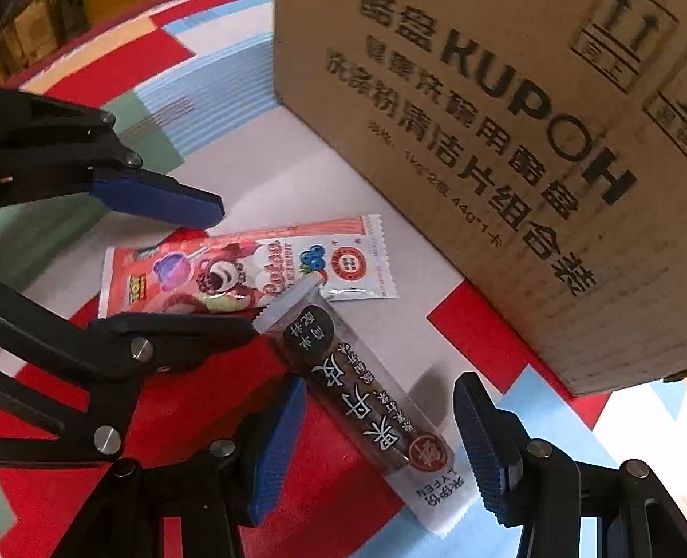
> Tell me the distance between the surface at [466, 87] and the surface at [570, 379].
~120 millimetres
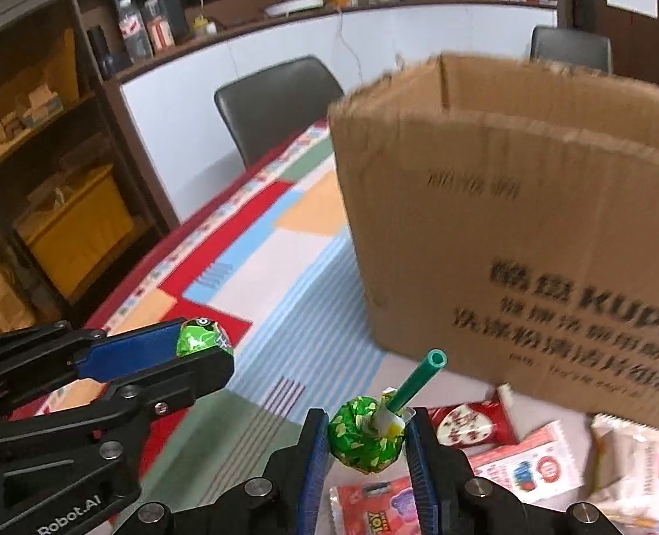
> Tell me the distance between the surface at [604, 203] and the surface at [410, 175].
~67 millimetres
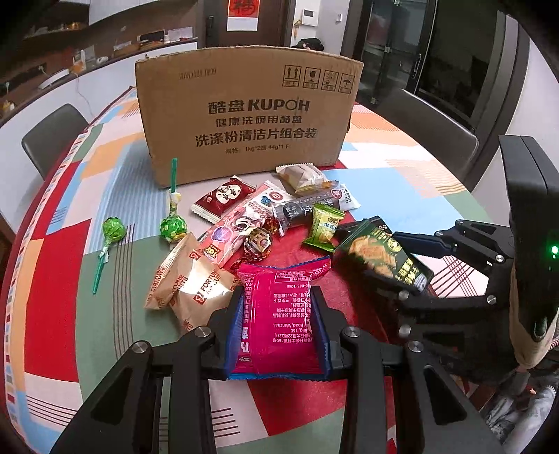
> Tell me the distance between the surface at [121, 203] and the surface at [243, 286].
~205 millimetres
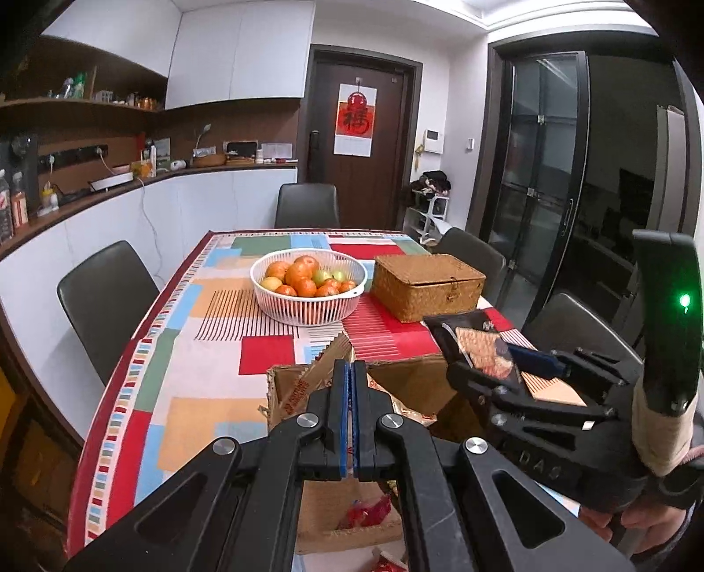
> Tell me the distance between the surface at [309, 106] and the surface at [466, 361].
~2368 millimetres
